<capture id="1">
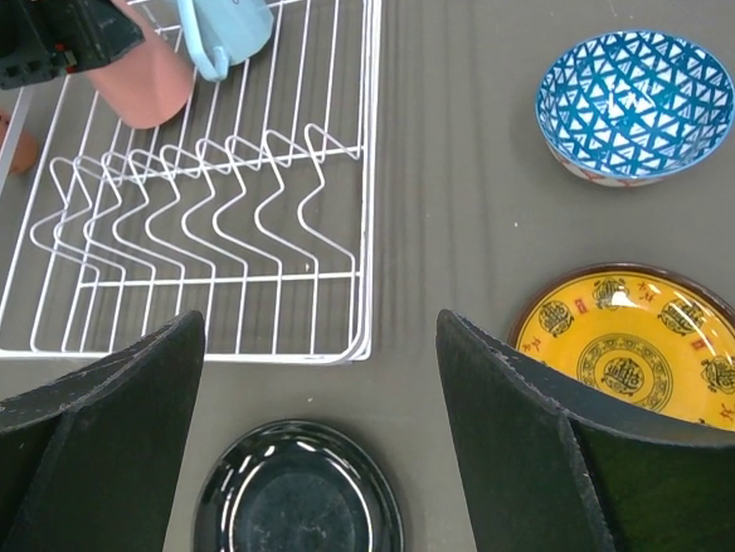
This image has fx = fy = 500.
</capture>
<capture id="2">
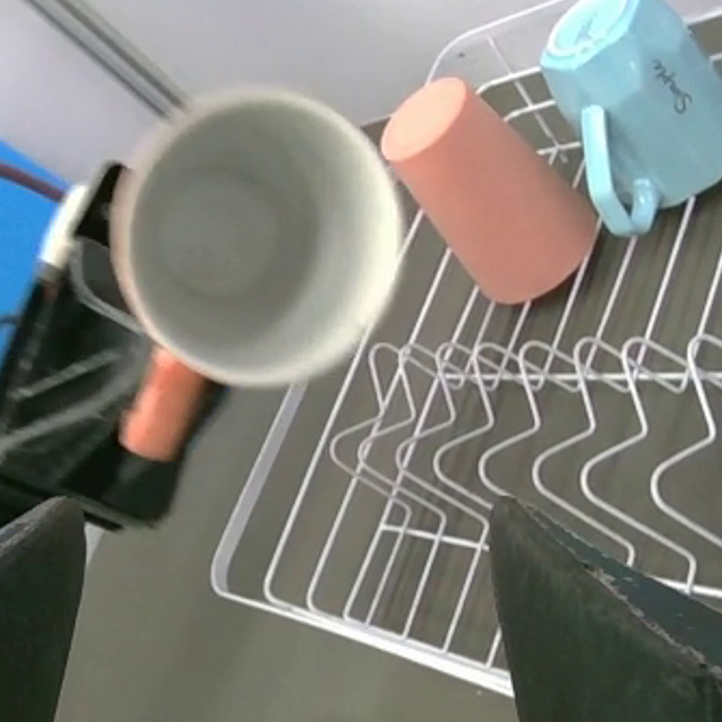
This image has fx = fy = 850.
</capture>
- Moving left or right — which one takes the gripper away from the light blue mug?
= left
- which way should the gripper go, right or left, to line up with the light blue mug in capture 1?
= left
